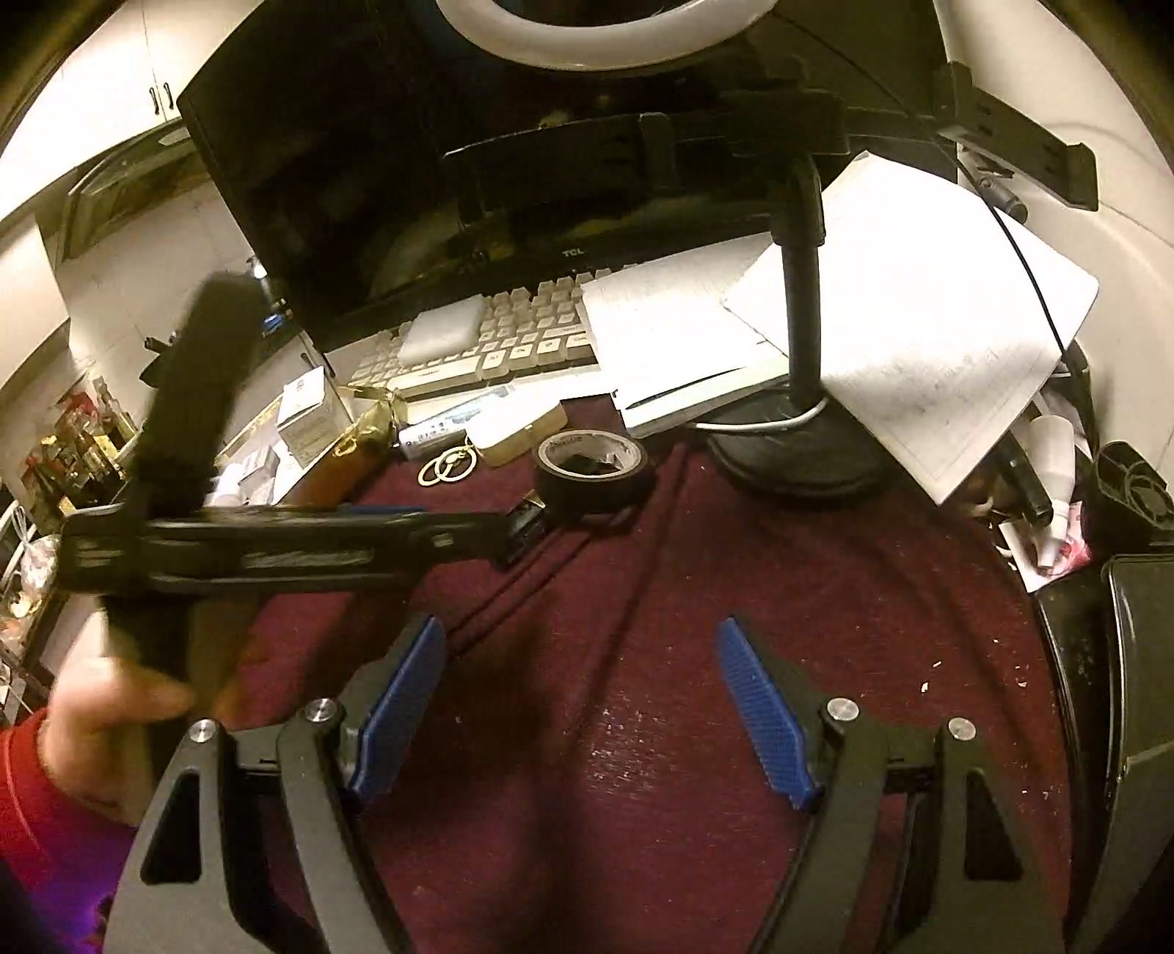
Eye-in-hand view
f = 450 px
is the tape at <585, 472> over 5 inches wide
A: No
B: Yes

A

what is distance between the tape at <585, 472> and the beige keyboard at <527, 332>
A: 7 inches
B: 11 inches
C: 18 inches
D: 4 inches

A

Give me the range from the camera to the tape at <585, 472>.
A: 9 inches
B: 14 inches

A

